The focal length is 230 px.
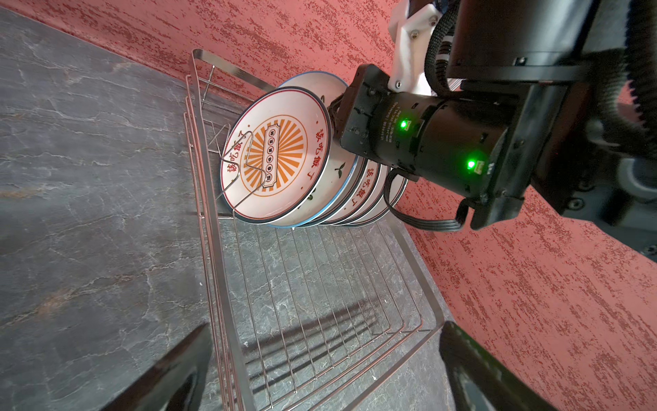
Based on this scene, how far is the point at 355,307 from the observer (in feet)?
1.301

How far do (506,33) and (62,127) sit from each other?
398mm

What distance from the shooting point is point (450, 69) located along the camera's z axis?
12.9 centimetres

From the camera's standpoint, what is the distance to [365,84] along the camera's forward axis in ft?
0.617

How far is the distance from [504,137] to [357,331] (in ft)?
1.114

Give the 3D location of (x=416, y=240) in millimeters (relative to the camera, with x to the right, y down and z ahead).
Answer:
(305, 113, 779)

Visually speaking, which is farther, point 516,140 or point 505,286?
point 505,286

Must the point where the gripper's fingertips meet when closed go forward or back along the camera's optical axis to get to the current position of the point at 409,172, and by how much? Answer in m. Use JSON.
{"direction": "forward", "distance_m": 0.085}

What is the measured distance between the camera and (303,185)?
0.905 feet

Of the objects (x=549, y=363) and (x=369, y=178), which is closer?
(x=369, y=178)

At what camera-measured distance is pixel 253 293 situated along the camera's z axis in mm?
293

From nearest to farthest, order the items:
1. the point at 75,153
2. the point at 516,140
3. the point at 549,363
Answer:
the point at 516,140 < the point at 75,153 < the point at 549,363

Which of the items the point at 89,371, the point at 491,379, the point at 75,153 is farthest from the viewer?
the point at 75,153

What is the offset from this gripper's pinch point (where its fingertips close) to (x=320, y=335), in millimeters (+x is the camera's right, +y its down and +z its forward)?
(-6, 120, 229)

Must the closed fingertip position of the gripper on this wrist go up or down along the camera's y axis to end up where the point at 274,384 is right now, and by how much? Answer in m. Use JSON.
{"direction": "down", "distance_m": 0.134}

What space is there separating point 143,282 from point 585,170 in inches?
13.09

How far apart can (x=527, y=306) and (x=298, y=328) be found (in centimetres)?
60.9

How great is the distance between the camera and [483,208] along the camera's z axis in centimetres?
14.0

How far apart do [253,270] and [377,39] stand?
522 millimetres

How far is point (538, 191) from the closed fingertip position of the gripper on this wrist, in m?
0.135

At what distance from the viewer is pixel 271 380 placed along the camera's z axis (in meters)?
0.254

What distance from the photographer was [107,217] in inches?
9.26

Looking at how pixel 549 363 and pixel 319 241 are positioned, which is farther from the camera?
pixel 549 363

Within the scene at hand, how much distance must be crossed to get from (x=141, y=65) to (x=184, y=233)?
11.42 inches

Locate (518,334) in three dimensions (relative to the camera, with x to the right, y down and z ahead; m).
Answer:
(0.488, 0.309, 0.583)

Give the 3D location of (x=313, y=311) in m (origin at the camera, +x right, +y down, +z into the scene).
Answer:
(-0.018, 0.146, 0.337)

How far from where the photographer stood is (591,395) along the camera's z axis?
49.6cm
